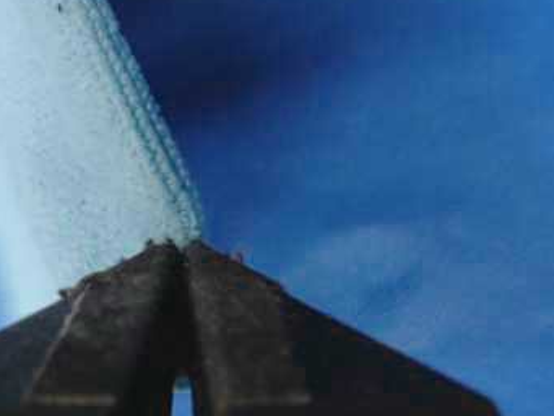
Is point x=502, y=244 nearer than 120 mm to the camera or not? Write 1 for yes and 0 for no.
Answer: 0
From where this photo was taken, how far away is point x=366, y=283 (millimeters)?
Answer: 290 mm.
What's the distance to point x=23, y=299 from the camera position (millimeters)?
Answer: About 283 mm.
